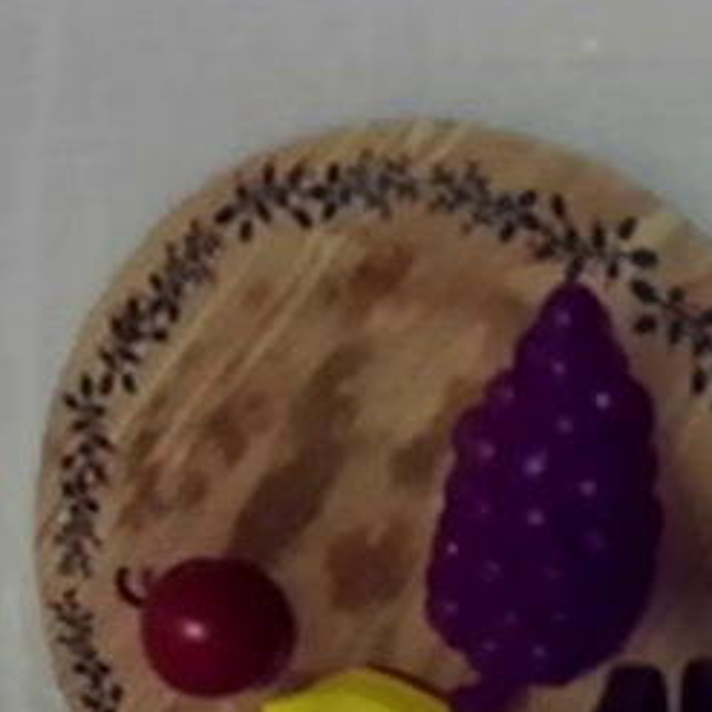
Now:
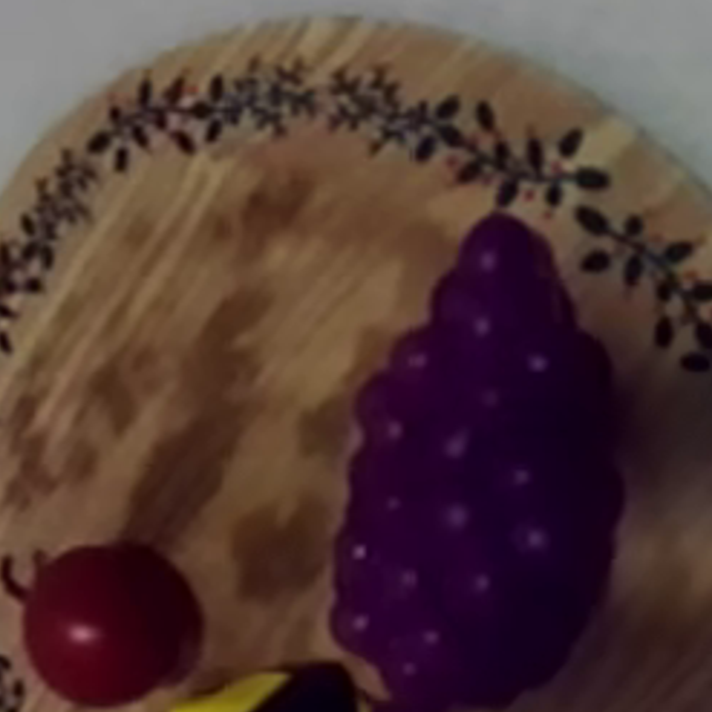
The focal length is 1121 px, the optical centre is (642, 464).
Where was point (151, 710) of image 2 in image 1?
[242, 708]
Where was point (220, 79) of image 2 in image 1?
[336, 166]
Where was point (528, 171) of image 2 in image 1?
[593, 251]
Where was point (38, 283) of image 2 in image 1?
[164, 334]
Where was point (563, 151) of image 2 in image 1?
[621, 235]
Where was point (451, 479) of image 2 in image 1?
[530, 493]
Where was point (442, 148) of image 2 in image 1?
[522, 231]
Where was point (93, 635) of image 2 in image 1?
[204, 631]
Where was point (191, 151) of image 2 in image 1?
[309, 226]
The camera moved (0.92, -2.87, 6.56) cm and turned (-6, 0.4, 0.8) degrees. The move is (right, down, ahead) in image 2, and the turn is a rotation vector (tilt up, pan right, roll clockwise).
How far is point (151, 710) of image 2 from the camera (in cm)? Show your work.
In image 1: (242, 708)
Lens distortion: too large to triangulate
Depth by eye ≈ 34.2 cm
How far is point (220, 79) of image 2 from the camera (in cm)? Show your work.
In image 1: (336, 166)
Lens distortion: too large to triangulate
Depth by eye ≈ 28.6 cm
